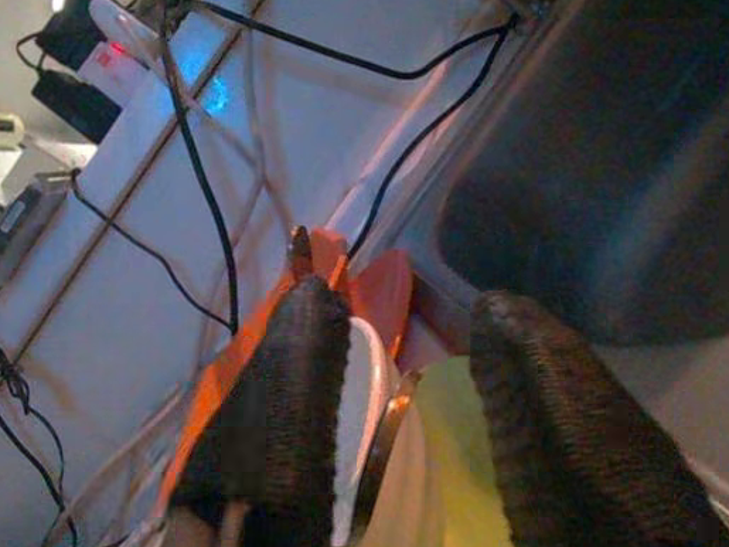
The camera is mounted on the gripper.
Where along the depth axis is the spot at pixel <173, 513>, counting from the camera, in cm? 6.0 cm
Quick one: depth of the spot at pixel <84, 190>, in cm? 47.7 cm
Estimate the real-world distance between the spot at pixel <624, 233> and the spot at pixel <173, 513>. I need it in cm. 45.5 cm
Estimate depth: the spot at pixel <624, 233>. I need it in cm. 45.1 cm
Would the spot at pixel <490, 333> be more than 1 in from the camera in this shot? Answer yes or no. yes
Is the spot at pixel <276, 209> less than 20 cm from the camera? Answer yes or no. no
